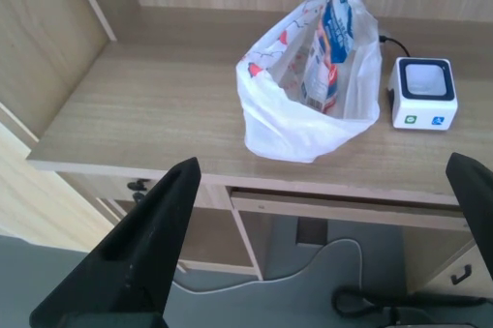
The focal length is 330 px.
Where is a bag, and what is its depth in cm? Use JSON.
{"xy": [293, 134], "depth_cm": 44.3}
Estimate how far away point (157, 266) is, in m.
0.093
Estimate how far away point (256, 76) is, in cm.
42.0
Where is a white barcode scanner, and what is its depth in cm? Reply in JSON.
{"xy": [420, 87], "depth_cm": 50.4}
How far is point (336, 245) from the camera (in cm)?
114.0
